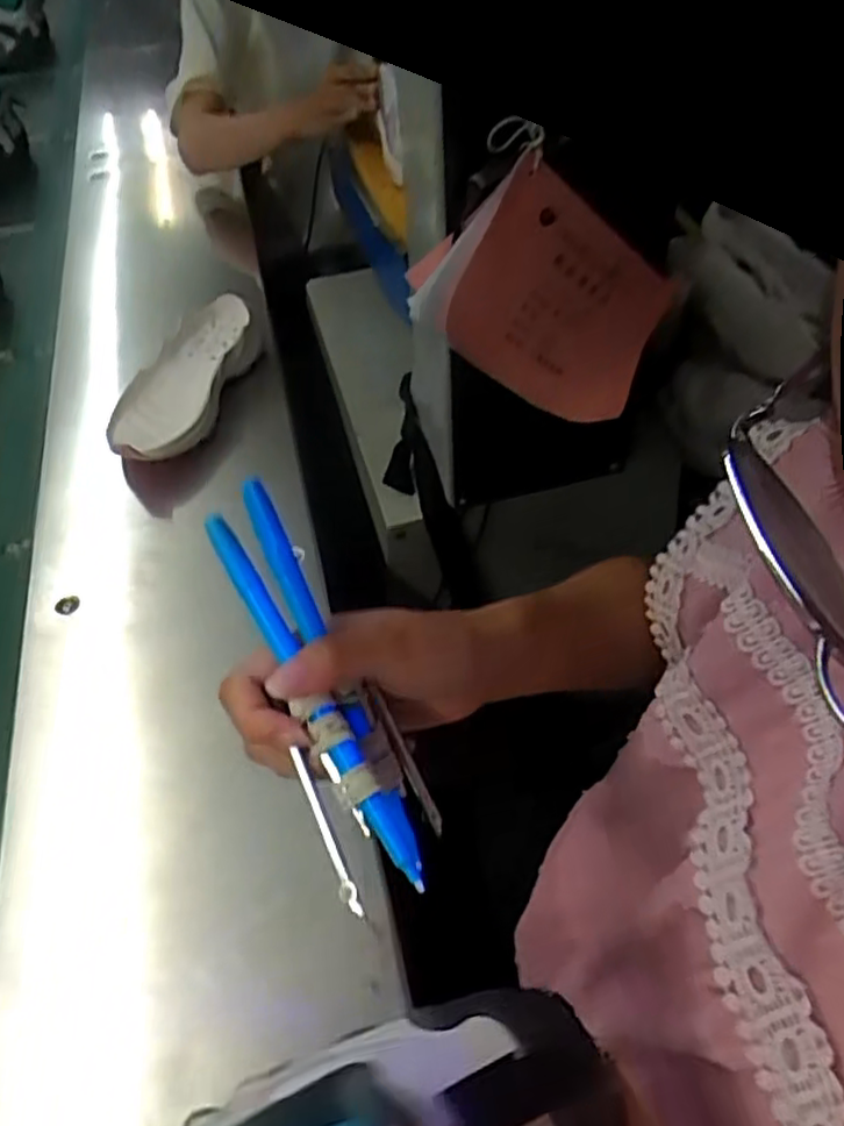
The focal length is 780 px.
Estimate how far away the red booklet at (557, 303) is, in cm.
56.3
